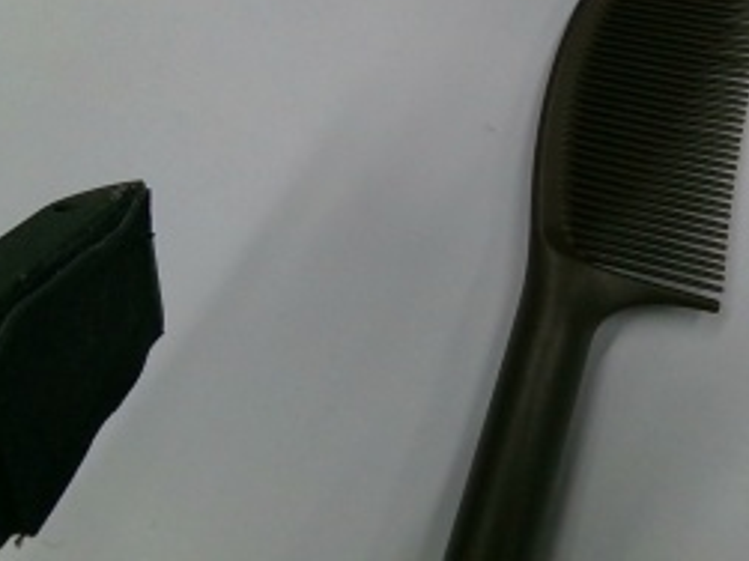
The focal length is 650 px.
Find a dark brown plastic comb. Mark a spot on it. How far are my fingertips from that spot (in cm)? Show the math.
Where the fingertips would meet: at (484, 214), depth: about 11.2 cm
Dark brown plastic comb: at (649, 91), depth: about 17.3 cm
Ahead = object depth - fingertip depth = 17.3 - 11.2 = 6.1 cm
Right of the fingertips: about 5.0 cm
Down from the fingertips: about -3.2 cm
Straight-line distance = sqrt(ahead^2 + right^2 + down^2) = sqrt(6.1^2 + 5.0^2 + (-3.2)^2) = 8.5 cm
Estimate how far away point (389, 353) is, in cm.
17.3
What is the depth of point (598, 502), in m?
0.149
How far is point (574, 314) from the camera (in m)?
0.153
